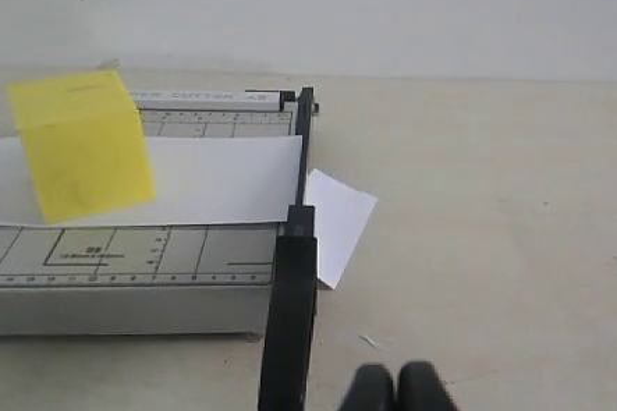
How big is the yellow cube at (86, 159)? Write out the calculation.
Physical span ≈ 8.0 cm
Edge pixels: (67, 77), (99, 212)
Span in pixels = √((99 − 67)² + (212 − 77)²) = 139 px
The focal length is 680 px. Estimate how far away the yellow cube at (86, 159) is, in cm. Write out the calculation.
Depth = focal length × physical span / span in pixels = 680 × 8.0 / 139 = 39.1 cm
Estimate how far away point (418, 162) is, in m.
0.539
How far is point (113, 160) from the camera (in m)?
0.387
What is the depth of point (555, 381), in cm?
36.1
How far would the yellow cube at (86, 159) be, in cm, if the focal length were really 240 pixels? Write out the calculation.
Depth = focal length × physical span / span in pixels = 240 × 8.0 / 139 = 13.8 cm
